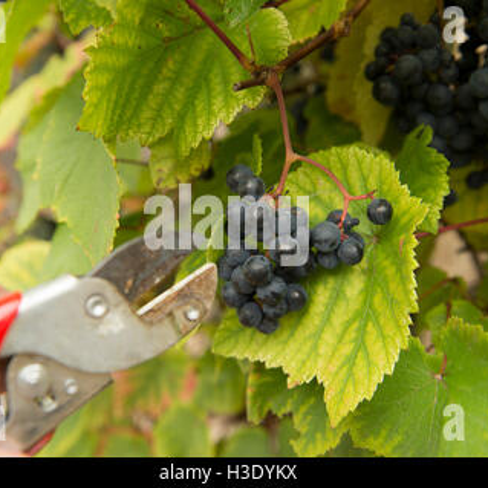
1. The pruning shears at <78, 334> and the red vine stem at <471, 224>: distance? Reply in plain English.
The distance from the pruning shears at <78, 334> to the red vine stem at <471, 224> is 21.2 cm.
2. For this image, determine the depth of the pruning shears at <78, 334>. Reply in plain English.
The pruning shears at <78, 334> appears at a camera distance of 33.5 cm.
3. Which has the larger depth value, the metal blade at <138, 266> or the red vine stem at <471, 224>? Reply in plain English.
Out of the metal blade at <138, 266> and the red vine stem at <471, 224>, the one further from the camera is the red vine stem.
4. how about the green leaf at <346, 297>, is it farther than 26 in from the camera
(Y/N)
N.
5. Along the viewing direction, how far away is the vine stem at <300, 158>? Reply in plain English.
The vine stem at <300, 158> appears at a camera distance of 35.9 cm.
